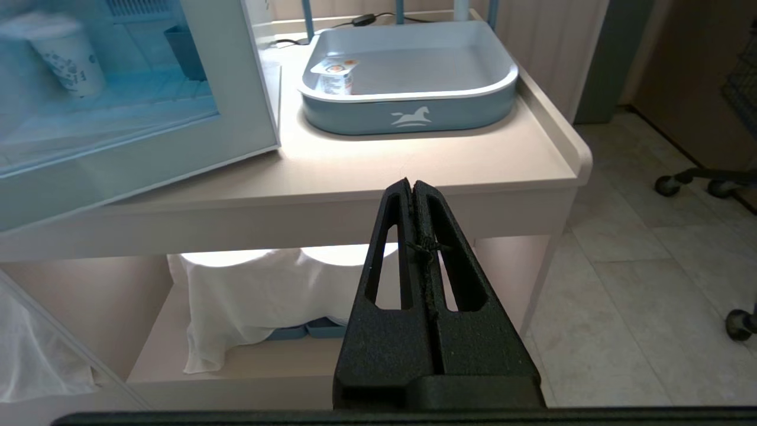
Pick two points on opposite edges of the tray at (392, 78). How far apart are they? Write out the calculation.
Physical span ≈ 32.6 cm
Endpoints: (298, 84), (517, 72)
Apparent span = √((517 − 298)² + (84 − 72)²) = 219 px
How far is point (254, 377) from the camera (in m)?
0.82
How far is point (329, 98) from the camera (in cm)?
53.6
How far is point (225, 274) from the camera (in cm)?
74.0
